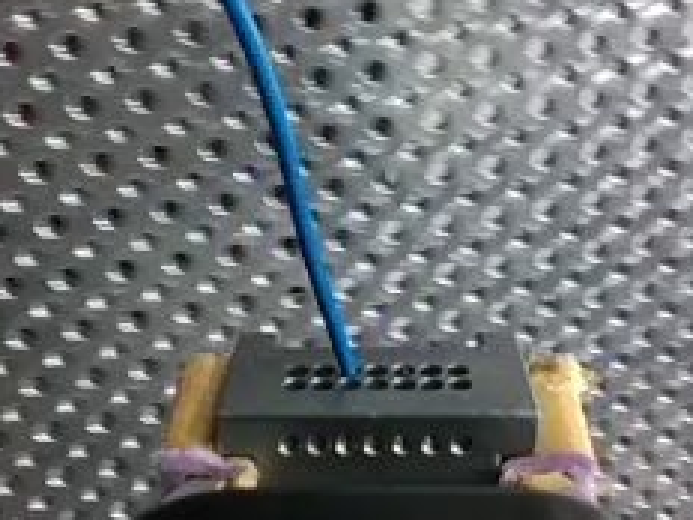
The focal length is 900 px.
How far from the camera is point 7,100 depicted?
302 millimetres

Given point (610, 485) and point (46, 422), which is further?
point (610, 485)

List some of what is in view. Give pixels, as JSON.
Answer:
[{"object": "black connector", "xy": [374, 404]}, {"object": "blue cable", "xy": [279, 130]}]

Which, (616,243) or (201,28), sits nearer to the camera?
(201,28)

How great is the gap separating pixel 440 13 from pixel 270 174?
82 mm

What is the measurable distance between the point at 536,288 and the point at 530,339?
0.074 ft

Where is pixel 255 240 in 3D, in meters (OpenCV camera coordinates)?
(-0.033, -0.007, 0.331)

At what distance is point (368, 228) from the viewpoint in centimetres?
33.5

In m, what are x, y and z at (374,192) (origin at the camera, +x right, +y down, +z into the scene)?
(0.010, -0.025, 0.330)

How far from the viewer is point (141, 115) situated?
12.19 inches

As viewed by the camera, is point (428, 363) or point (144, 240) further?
point (144, 240)

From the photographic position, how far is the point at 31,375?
0.338 metres

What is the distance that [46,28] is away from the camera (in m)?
0.296

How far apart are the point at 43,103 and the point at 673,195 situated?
0.233 m

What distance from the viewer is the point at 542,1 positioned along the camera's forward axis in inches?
12.40

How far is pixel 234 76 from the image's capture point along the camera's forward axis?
0.309m

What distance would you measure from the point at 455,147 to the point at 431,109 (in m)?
0.017

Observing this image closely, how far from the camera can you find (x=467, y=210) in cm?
33.7
